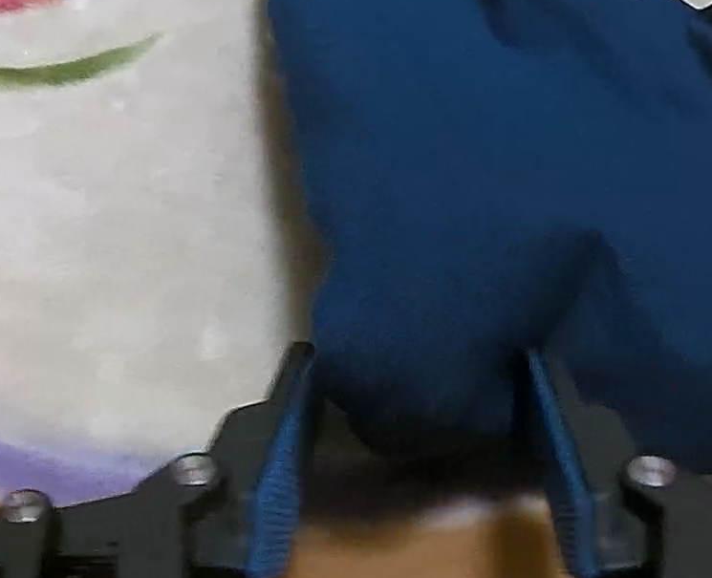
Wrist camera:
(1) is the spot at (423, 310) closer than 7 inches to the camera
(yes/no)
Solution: yes
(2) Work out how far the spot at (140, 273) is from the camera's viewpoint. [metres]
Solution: approximately 0.145 metres
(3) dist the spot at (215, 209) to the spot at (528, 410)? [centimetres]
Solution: approximately 10.2 centimetres
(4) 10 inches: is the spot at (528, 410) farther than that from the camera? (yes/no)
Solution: no
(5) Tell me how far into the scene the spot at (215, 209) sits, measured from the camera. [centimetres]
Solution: approximately 16.4 centimetres
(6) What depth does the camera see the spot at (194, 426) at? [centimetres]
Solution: approximately 12.6 centimetres
